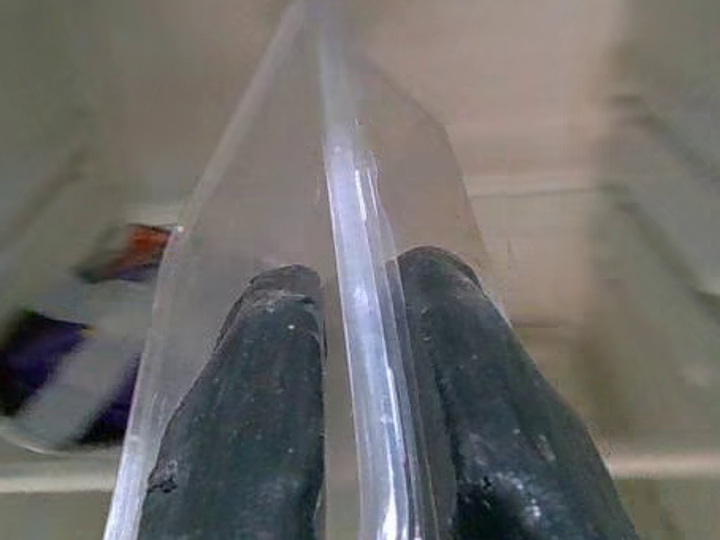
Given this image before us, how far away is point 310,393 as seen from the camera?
0.067 meters

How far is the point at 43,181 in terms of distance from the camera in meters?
0.371

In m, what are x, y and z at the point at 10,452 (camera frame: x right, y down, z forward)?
(-0.149, 0.078, 0.263)

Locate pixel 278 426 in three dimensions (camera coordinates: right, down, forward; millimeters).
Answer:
(-8, 15, 62)

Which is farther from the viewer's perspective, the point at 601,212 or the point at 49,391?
the point at 601,212

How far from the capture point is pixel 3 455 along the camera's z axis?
26.4 centimetres

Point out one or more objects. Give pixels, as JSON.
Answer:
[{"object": "clear rectangular plastic container", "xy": [275, 189]}]

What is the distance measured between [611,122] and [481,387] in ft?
1.271

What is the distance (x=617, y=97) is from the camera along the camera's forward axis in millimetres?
402

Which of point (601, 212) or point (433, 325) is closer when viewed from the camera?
point (433, 325)

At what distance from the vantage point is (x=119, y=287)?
33.3cm

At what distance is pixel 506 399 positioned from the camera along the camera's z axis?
6.5 cm

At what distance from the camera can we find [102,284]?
33.9 centimetres

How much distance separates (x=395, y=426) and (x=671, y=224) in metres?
0.331

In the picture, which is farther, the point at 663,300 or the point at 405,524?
the point at 663,300

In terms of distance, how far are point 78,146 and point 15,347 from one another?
157 mm

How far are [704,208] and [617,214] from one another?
9.4 centimetres

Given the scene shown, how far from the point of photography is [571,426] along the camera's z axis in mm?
65
